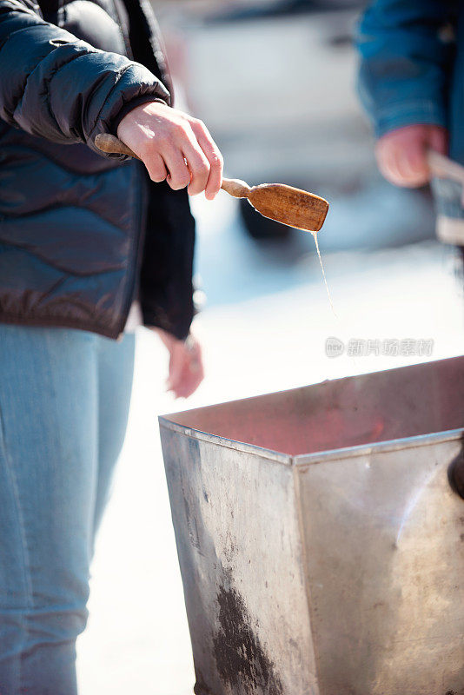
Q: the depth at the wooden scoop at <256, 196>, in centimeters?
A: 153.2 cm
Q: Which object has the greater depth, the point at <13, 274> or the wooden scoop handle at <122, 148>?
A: the point at <13, 274>
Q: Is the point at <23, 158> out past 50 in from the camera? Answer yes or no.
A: yes
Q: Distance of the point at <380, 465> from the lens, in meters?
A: 1.445 m
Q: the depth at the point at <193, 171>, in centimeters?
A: 145.9 cm
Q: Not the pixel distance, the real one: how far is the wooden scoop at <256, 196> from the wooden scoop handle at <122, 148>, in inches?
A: 7.2 in
